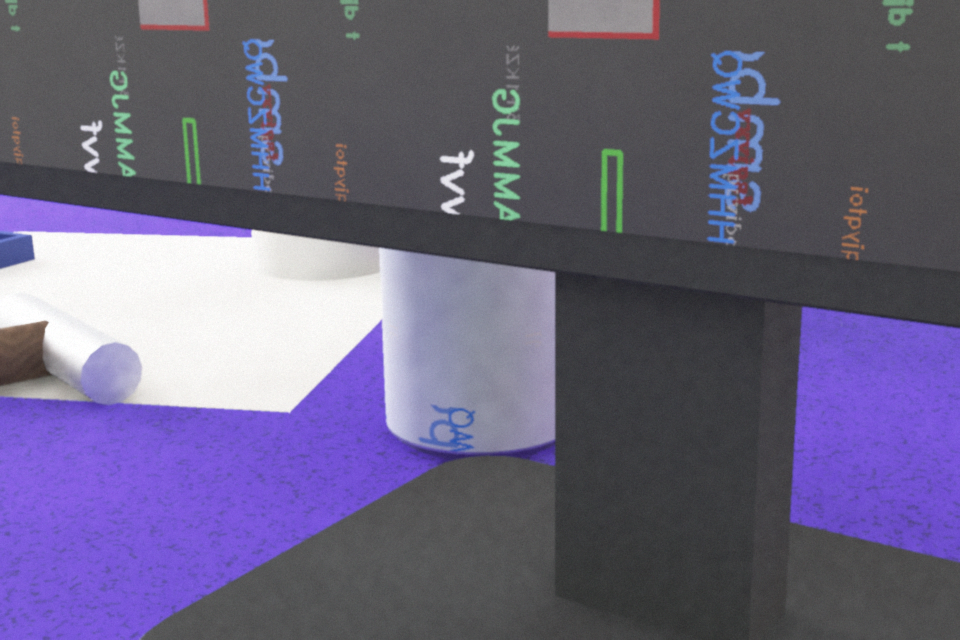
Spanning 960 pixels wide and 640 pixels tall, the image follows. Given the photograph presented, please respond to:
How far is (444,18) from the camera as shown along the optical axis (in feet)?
0.98

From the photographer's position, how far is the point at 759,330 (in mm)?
282

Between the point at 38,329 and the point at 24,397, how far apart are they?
0.03 m

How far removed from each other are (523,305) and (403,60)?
0.14m

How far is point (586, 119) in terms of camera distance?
282 mm

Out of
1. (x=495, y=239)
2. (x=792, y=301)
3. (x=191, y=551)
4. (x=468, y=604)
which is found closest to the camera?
(x=792, y=301)

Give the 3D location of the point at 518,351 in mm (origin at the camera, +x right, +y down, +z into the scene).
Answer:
(14, 11, 439)

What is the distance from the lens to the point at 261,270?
73.2 cm

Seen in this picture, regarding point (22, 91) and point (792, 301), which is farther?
point (22, 91)

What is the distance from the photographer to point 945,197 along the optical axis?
0.793 feet

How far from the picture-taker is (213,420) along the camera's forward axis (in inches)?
19.56

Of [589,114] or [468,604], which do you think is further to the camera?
[468,604]

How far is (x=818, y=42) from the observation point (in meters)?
0.25

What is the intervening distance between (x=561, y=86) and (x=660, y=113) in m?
0.03

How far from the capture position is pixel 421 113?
30.8 centimetres

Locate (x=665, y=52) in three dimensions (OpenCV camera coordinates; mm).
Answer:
(40, -58, 268)

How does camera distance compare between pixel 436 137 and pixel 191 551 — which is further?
pixel 191 551

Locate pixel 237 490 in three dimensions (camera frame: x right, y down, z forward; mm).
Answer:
(-84, 59, 430)

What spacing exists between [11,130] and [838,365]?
35.5 centimetres

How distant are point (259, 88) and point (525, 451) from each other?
17.7 centimetres

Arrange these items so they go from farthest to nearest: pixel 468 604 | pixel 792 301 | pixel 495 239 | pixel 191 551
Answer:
pixel 191 551 > pixel 468 604 > pixel 495 239 > pixel 792 301

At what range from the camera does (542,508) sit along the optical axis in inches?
15.25

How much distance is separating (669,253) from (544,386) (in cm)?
17.4
